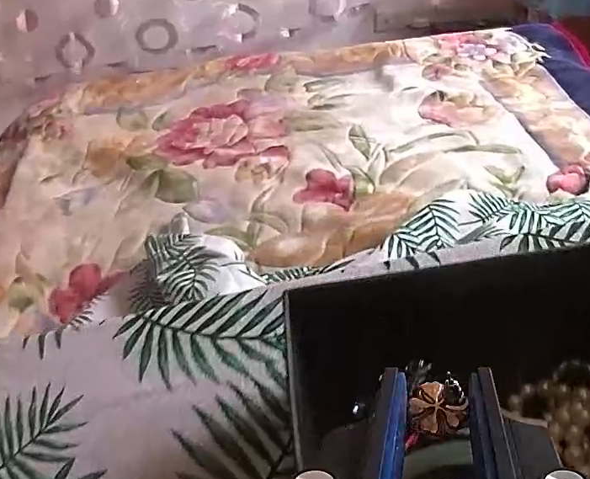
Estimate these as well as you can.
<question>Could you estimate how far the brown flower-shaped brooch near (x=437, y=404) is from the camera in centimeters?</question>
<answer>12 centimeters</answer>
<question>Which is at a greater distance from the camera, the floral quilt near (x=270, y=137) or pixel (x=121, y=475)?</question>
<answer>The floral quilt near (x=270, y=137)</answer>
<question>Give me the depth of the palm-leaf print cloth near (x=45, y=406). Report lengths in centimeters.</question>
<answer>23 centimeters</answer>
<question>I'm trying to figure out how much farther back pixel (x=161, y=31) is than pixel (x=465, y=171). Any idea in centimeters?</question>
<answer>102 centimeters</answer>
